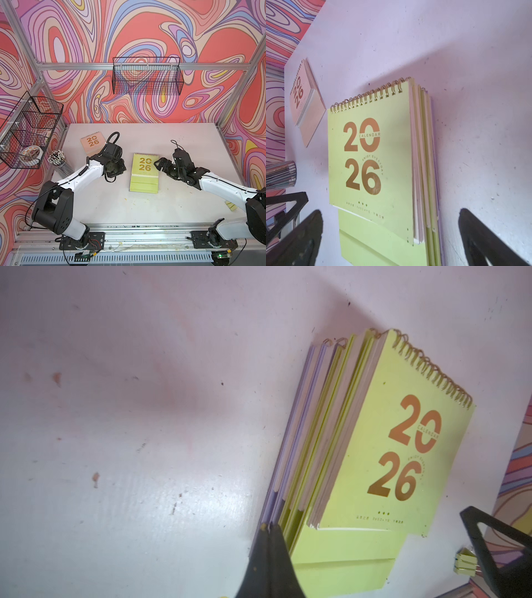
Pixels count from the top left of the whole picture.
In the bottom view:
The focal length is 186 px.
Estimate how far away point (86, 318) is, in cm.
11.2
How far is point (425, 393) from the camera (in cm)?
15.1
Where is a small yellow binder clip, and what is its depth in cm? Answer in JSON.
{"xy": [464, 563], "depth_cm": 41.0}
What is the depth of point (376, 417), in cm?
13.4
